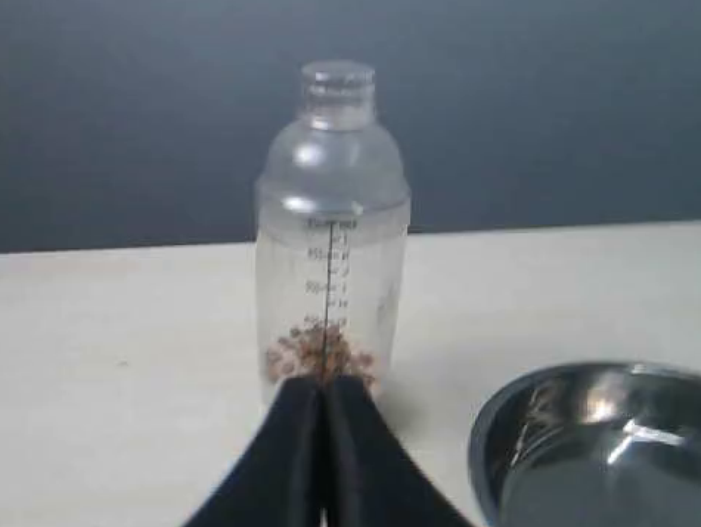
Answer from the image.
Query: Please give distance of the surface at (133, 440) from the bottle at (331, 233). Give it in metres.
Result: 0.190 m or so.
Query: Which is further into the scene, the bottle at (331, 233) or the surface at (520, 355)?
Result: the surface at (520, 355)
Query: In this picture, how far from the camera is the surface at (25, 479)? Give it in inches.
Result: Roughly 16.4 in.
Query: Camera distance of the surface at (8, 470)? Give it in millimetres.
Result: Roughly 424 mm.
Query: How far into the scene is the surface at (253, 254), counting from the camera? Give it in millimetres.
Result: Close to 720 mm.
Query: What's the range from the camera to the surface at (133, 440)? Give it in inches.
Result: The depth is 17.9 in.
